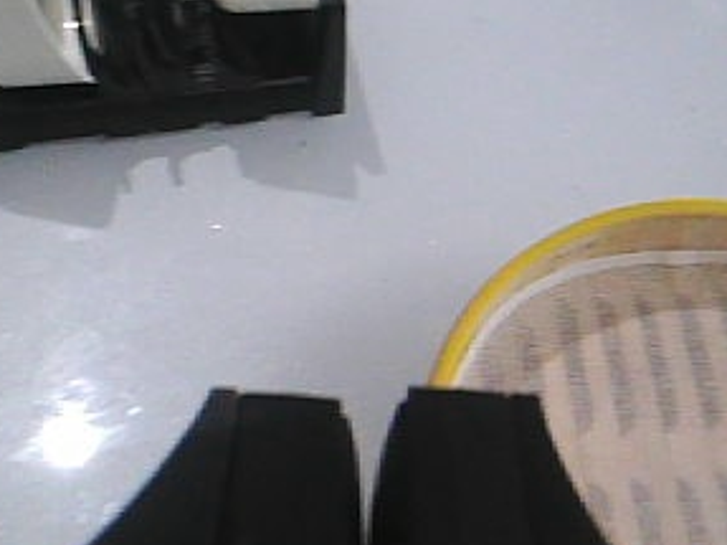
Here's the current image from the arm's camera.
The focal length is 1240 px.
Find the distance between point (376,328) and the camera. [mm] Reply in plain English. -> Seen from the camera, point (376,328) lies at a depth of 569 mm.
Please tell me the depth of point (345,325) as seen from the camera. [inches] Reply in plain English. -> Point (345,325) appears at a camera distance of 22.3 in.
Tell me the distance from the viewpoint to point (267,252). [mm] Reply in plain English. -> Point (267,252) is at a depth of 588 mm.
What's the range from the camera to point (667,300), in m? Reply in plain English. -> Point (667,300) appears at a camera distance of 0.468 m.
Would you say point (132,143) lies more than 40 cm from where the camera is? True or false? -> True.
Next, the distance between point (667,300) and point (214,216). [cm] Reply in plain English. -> The 3D distance between point (667,300) and point (214,216) comes to 22.9 cm.
